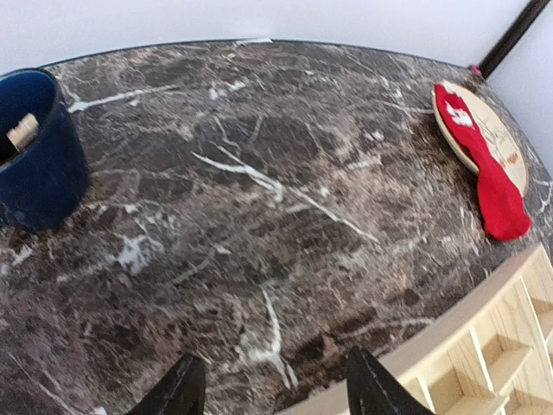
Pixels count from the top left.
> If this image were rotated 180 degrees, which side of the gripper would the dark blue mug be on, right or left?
right
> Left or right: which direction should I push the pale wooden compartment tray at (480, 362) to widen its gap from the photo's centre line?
right
